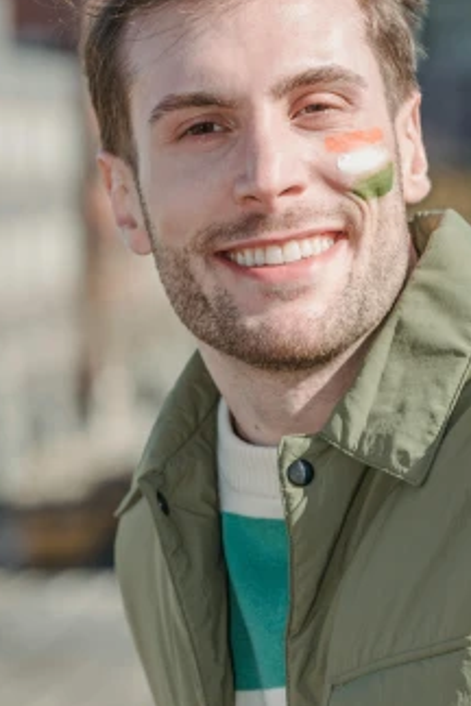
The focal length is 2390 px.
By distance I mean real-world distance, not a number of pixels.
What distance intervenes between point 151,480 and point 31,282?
75489 millimetres

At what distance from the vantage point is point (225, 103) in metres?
2.70

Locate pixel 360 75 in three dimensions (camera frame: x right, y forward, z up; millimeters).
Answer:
(142, 2731, 315)

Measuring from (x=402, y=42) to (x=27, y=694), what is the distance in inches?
1498

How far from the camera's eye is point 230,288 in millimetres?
2749

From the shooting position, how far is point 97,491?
5598 cm

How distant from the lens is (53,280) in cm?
8006

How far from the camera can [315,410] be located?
2.76 metres

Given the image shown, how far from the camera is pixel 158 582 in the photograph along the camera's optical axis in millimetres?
2959

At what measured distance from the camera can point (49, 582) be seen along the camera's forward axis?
50.6m

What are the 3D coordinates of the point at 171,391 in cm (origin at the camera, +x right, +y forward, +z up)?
(-8, 310, -5)

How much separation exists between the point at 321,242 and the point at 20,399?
7073 centimetres

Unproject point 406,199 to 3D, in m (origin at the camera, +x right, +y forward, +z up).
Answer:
(0.21, 2.89, 0.18)

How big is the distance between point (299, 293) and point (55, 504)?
49996 mm

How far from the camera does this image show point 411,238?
290cm

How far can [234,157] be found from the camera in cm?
273

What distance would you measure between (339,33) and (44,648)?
42.2m

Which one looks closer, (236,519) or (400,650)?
(400,650)

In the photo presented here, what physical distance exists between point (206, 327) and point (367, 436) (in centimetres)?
31

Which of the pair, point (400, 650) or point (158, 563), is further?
point (158, 563)
